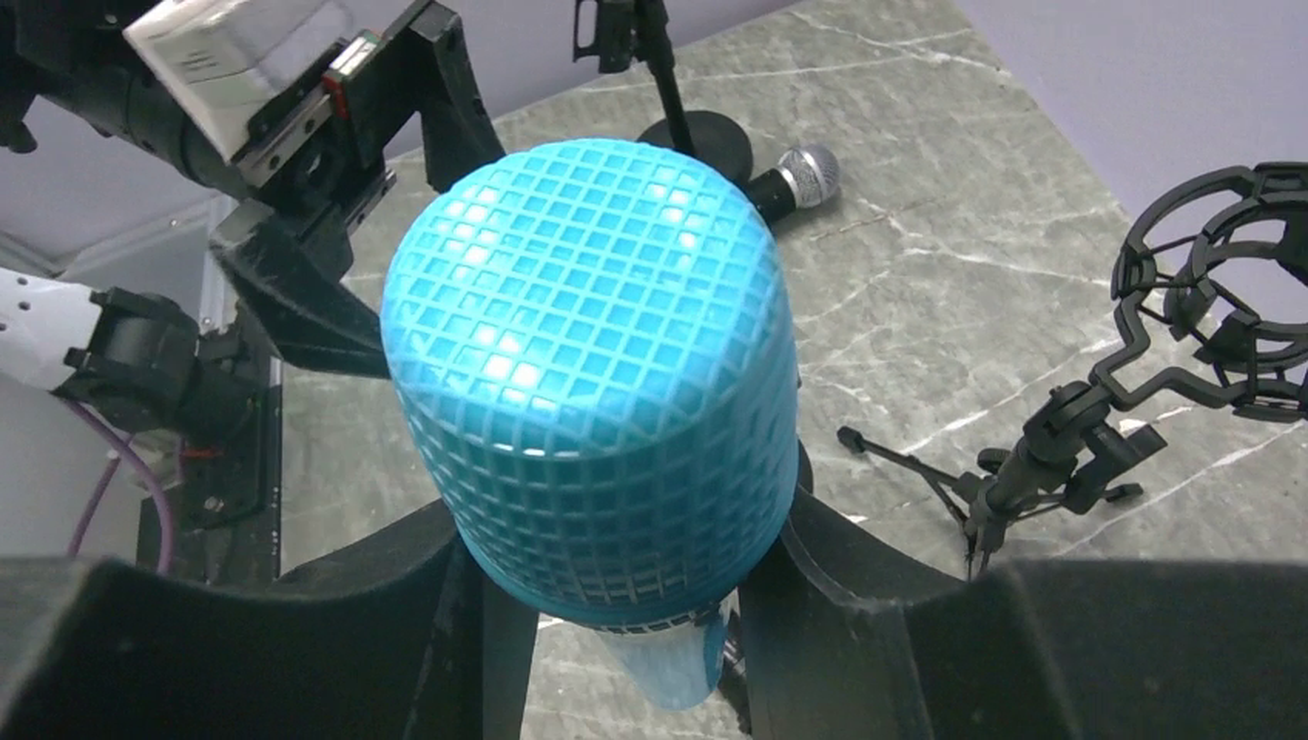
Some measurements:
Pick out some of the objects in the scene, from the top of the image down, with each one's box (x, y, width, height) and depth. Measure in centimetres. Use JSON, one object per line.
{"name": "black microphone shock mount", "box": [574, 0, 180, 188], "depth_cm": 45.3}
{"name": "black round base stand", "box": [639, 111, 115, 77], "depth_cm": 59.1}
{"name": "black microphone", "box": [745, 145, 94, 80], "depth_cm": 52.3}
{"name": "black tripod stand", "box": [838, 382, 328, 196], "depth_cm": 25.7}

